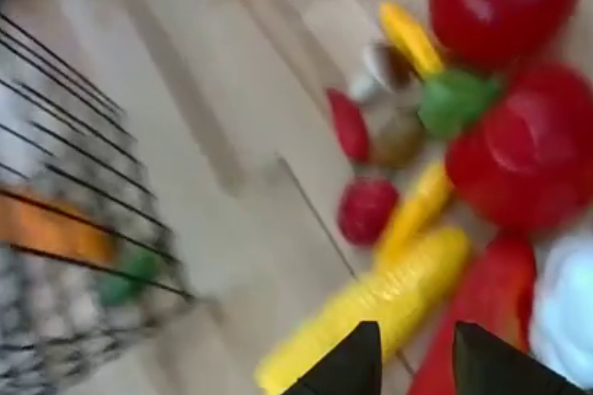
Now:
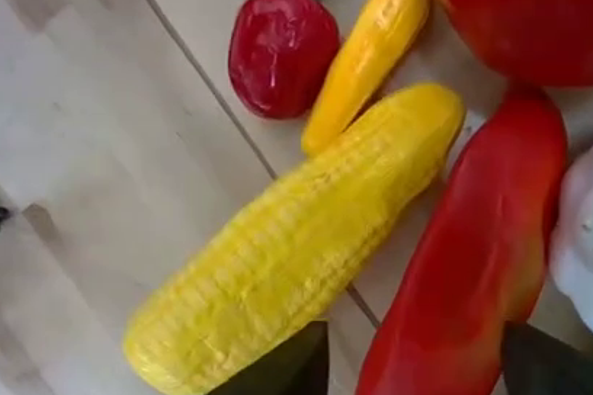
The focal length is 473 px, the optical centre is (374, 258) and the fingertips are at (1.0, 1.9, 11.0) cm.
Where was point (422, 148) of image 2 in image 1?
[443, 265]
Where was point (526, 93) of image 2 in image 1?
[508, 235]
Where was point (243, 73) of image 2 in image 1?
[344, 220]
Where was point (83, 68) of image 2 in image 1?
[253, 217]
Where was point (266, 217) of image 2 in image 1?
[351, 303]
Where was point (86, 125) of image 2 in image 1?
[249, 249]
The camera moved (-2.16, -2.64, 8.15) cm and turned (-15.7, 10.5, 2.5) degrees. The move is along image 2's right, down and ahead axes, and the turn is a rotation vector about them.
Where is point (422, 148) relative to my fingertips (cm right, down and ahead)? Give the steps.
Match in image 1: (443, 265)
Lens distortion: small
With the camera's turn undone = (443, 265) rotated by (15.7, -10.5, -2.5) degrees = (354, 132)
Shift in x = 354 - 422 = -68 px
Pixels from centre = 354 - 374 = -20 px
Depth = (focal length × move right - pixels from centre × move ahead) / shift = (473 × (-2.16) - (-20) × 8.15) / (-68) = (-1021.68 - (-163)) / (-68) = -858.68 / (-68) = 12.6 cm
Right of the camera = (x - centre x) × depth / focal length = (422 - 374) × 12.6 / 473 = 1.3 cm
Down from the camera = (y - centre y) × depth / focal length = (148 - 258) × 12.6 / 473 = -2.9 cm
From the fingertips = (right, down, depth) - fingertips = (1.3, -2.9, 12.6) - (1.0, 1.9, 11.0) = (0.3, -4.8, 1.6) cm
Is that point where the fingertips would close? no
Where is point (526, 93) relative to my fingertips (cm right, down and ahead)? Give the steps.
Match in image 1: (508, 235)
Lens distortion: small
With the camera's turn undone = (508, 235) rotated by (15.7, -10.5, -2.5) degrees = (418, 99)
Shift in x = 418 - 526 = -108 px
Pixels from centre = 418 - 374 = 44 px
Depth = (focal length × move right - pixels from centre × move ahead) / shift = (473 × (-2.16) - 44 × 8.15) / (-108) = (-1021.68 - 358.6) / (-108) = -1380.28 / (-108) = 12.8 cm
Right of the camera = (x - centre x) × depth / focal length = (526 - 374) × 12.8 / 473 = 4.1 cm
Down from the camera = (y - centre y) × depth / focal length = (93 - 258) × 12.8 / 473 = -4.5 cm
From the fingertips = (right, down, depth) - fingertips = (4.1, -4.5, 12.8) - (1.0, 1.9, 11.0) = (3.1, -6.4, 1.8) cm
Is that point where the fingertips would close? no
